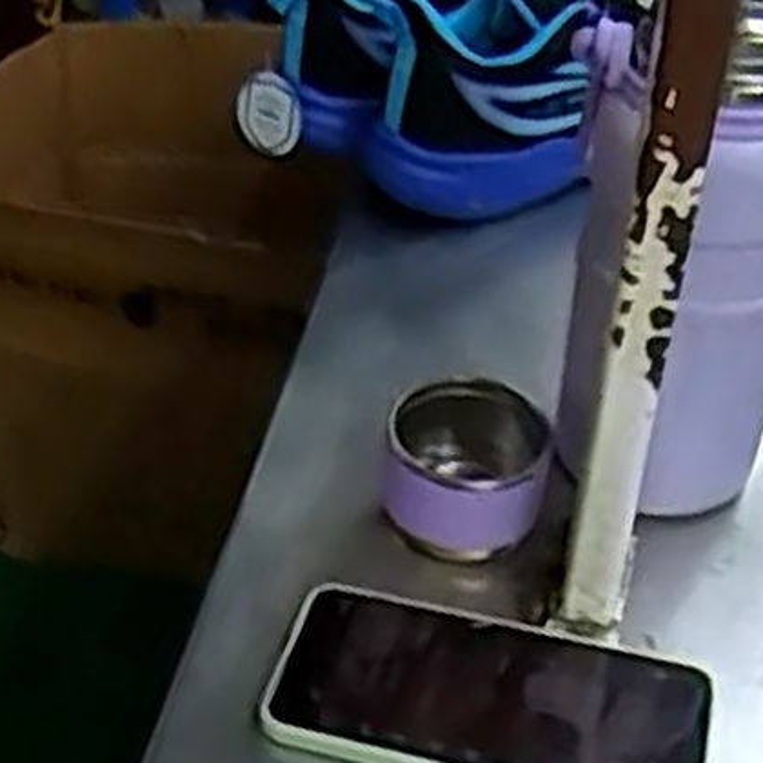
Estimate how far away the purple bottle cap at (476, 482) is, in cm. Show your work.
Endpoints: (469, 379), (469, 564)
Physical size ≈ 8.0 cm
Size in pixels = 564 - 379 = 185 px
Focal length ≈ 1370 px
Distance = focal length × physical size / size in pixels = 1370 × 8.0 / 185 = 59.2 cm
